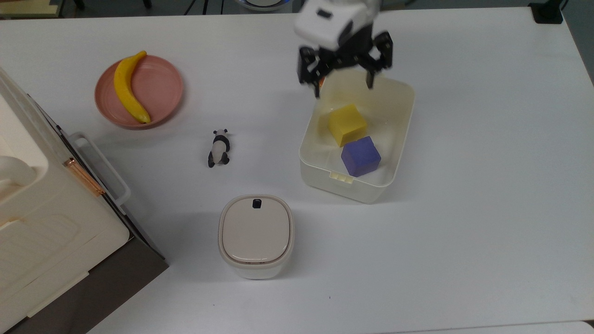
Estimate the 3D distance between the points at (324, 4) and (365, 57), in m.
0.163
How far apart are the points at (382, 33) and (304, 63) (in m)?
0.128
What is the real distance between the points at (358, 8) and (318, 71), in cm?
15.5
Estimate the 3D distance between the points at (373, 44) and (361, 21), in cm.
10.1
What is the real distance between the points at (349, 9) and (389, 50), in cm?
14.9
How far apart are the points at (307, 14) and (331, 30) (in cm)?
4.0
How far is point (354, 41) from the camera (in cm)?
57.7
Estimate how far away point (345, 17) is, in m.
0.511
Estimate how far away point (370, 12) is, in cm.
53.6
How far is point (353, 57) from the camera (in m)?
0.628
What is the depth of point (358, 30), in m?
0.563
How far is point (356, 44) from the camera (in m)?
0.583
